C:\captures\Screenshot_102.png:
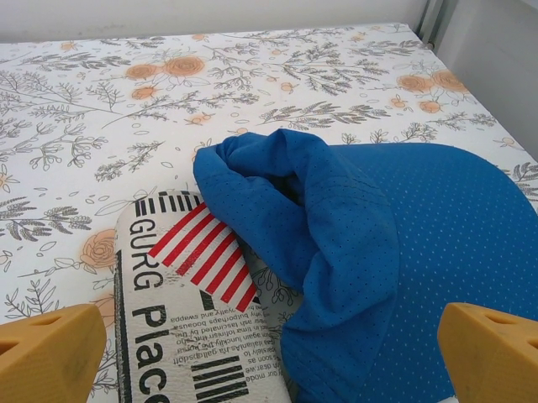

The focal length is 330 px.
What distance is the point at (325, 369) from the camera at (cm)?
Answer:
Approximately 12.8 centimetres.
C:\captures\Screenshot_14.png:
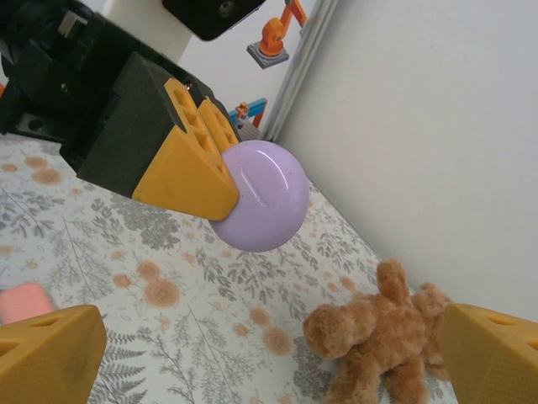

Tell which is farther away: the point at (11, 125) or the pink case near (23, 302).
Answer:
The pink case near (23, 302).
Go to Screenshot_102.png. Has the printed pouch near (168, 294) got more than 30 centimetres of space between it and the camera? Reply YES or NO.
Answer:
NO.
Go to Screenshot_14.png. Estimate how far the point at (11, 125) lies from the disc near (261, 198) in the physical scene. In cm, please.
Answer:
Approximately 11.1 centimetres.
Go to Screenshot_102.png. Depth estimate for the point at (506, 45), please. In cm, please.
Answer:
Approximately 37.3 centimetres.
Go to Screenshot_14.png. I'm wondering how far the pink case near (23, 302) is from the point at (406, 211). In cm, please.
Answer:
Approximately 66.5 centimetres.
